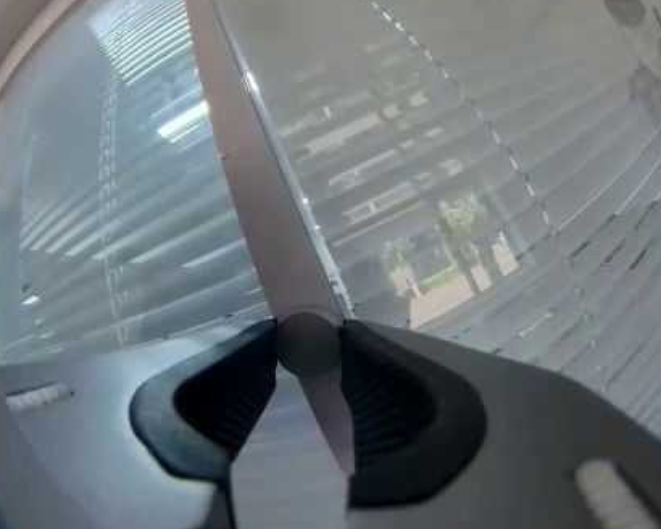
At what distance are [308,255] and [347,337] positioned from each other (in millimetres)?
40

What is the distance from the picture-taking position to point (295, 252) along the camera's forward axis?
4.44 inches

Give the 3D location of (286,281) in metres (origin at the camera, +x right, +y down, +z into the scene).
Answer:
(-0.020, 0.008, 0.113)

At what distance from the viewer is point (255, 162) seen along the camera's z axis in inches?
4.38

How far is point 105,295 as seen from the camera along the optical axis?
0.182 meters

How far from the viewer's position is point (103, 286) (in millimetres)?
182

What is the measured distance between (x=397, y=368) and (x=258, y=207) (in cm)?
8.9

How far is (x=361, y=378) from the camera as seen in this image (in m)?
0.097

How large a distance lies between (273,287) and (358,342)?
0.046 m

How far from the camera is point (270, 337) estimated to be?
0.349 ft

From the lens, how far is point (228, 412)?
0.081 meters

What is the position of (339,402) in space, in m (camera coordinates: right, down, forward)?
(0.005, 0.066, 0.115)

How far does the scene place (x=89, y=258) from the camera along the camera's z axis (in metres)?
0.183

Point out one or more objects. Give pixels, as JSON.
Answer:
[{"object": "window blinds", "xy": [527, 171]}, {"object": "pale frame post", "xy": [234, 120]}]

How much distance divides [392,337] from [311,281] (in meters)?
0.045

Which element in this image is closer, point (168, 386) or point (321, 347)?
point (168, 386)

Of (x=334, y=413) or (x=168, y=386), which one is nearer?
(x=168, y=386)
